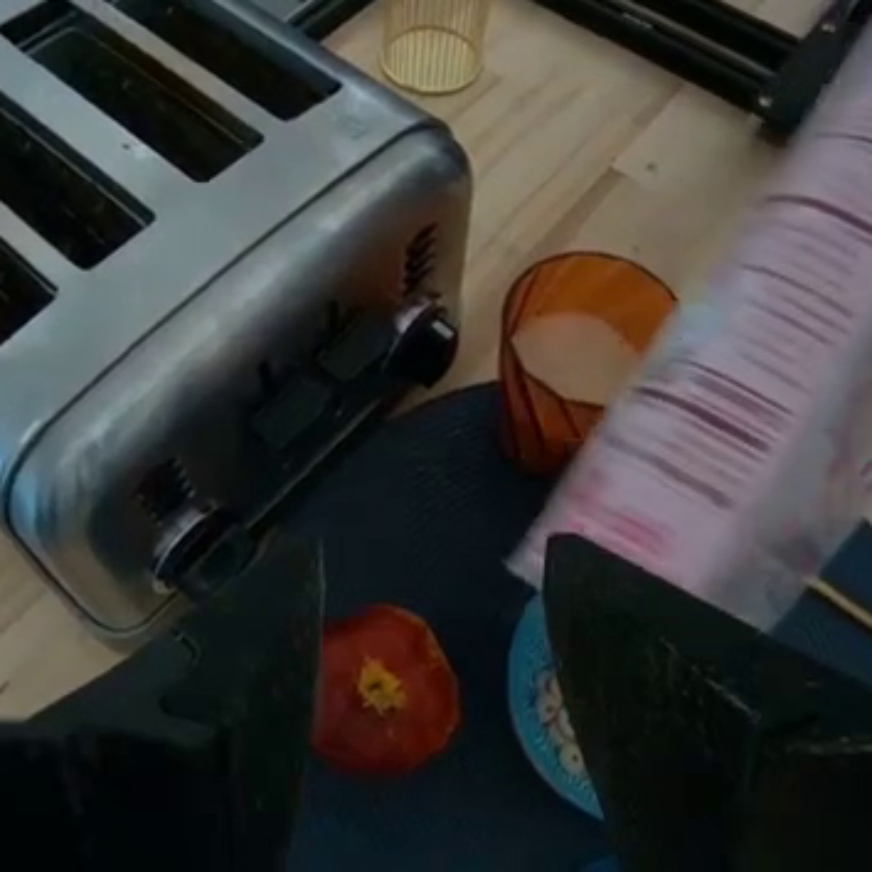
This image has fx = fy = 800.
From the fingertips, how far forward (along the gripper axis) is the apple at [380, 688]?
Approx. 0.183 m

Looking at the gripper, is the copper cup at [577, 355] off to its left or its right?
Right

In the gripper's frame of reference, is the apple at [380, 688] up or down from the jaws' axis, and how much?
0.159 m down

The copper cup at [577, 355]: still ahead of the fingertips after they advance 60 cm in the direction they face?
No

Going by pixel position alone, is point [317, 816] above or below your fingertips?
Below

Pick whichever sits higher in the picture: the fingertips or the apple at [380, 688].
The fingertips

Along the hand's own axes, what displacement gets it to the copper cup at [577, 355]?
0.092 m right, 0.044 m down, 0.296 m forward

